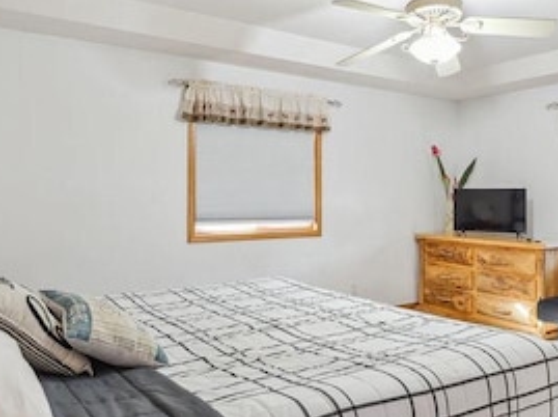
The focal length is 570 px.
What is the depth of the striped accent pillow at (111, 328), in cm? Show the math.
Edge pixels: (40, 295), (166, 363)
Real span ≈ 43.4 cm
Apparent span = sqrt((166 - 40)^2 + (363 - 295)^2) = 143 px
Distance = focal length * real span / apparent span = 570 * 43.4 / 143 = 173.0 cm
